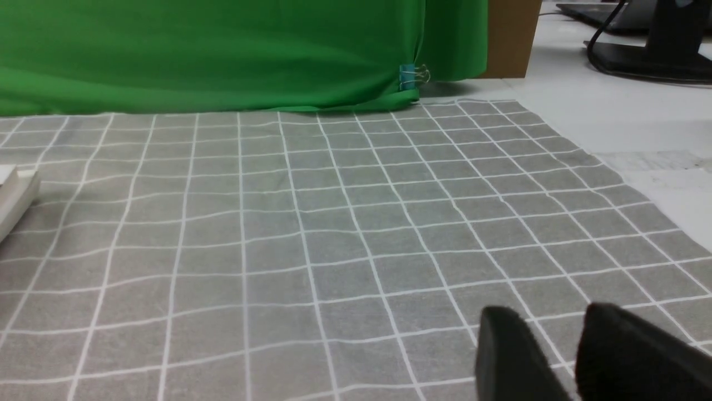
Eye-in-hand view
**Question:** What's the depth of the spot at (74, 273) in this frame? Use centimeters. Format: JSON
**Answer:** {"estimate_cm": 34.5}

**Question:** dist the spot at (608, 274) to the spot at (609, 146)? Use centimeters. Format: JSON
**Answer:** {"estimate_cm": 24.2}

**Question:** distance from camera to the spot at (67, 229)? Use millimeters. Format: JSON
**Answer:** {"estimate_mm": 389}

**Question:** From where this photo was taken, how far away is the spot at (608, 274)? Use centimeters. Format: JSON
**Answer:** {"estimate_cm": 36.2}

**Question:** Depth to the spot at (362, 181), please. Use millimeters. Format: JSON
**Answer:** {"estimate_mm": 470}

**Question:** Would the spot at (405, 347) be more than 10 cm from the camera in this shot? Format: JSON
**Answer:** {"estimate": true}

